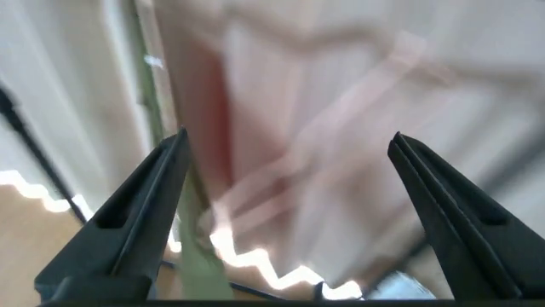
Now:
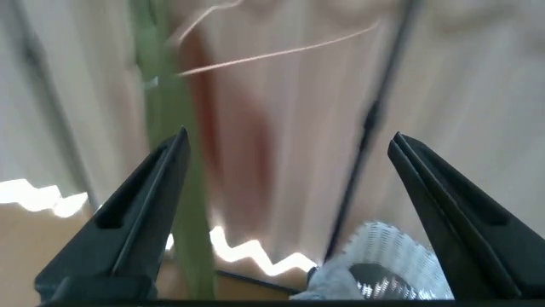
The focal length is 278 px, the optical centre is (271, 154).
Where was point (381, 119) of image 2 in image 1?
hidden
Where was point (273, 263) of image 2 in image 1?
[280, 275]
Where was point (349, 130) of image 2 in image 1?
[384, 180]
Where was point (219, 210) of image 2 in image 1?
[226, 218]
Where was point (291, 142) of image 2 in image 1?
[315, 181]
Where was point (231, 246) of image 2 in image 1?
[237, 254]
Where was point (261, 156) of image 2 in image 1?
[279, 188]
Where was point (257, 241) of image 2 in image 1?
[263, 251]
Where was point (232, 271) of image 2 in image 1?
[238, 282]
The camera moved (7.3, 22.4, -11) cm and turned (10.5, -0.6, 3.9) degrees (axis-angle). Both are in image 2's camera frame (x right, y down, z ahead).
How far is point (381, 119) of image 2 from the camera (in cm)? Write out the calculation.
In image 1: hidden, so can't triangulate
Estimated depth ≈ 71.0 cm
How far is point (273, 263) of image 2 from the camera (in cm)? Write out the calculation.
In image 1: (280, 275)
Lens distortion: small
Without the rotation = (280, 275) rotated by (-10.5, 0.6, -3.9) degrees = (295, 341)
Shift in y = 341 - 263 = 78 px
Pixels from centre = 341 - 154 = 187 px
Depth = (focal length · move down - pixels from centre · move ahead) / shift = (278 · 22.4 - 187 · (-11)) / 78 = (6227.2 - (-2057)) / 78 = 8284.2 / 78 = 106.2 cm
